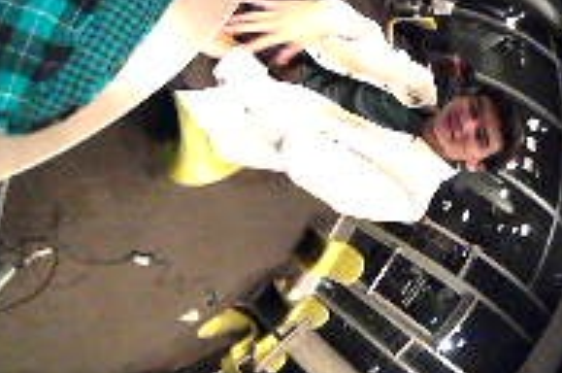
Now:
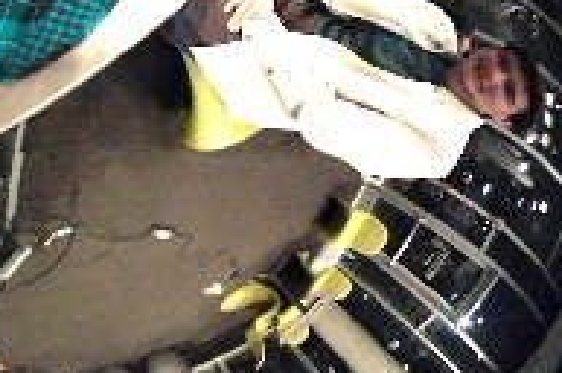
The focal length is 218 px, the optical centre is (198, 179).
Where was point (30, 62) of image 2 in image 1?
[40, 118]
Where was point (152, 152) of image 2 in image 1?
[133, 181]
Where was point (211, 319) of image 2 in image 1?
[187, 345]
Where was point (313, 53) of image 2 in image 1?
[296, 101]
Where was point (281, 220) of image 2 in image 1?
[258, 249]
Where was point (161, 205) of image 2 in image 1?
[141, 232]
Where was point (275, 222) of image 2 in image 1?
[253, 251]
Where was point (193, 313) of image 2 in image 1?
[170, 338]
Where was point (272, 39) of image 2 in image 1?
[257, 86]
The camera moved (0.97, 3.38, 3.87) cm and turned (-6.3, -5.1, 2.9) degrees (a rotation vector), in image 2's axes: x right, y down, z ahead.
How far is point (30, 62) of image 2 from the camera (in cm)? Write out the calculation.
Same point in image 1: (40, 118)
Lens distortion: too large to triangulate
Estimated depth ≈ 15.7 cm
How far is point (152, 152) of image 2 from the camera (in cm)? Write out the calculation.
Same point in image 1: (133, 181)
Lens distortion: small
Without the rotation = (133, 181) rotated by (6.3, 5.1, -2.9) degrees = (153, 160)
Disparity in y = 160 - 152 = 8 px, too small to triangulate
Estimated depth ≈ 108.7 cm
